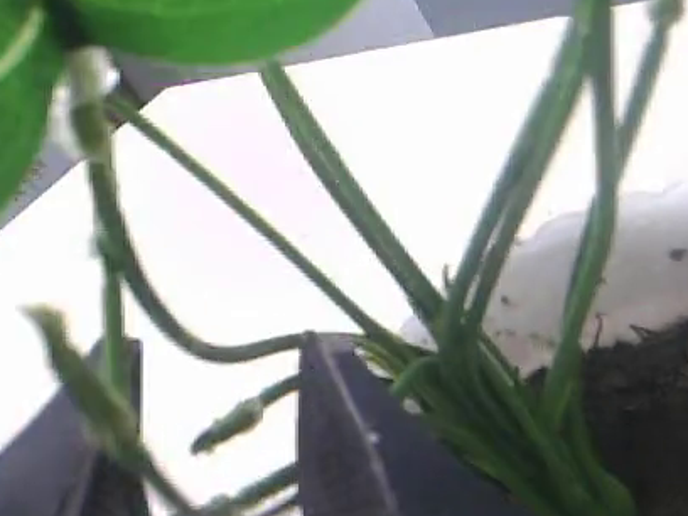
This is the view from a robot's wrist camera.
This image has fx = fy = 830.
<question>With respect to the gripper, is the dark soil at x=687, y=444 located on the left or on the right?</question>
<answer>right</answer>
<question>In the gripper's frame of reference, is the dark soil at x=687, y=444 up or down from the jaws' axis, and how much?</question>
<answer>0.037 meters down</answer>
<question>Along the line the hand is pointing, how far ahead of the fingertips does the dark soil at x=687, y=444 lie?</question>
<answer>0.036 meters</answer>
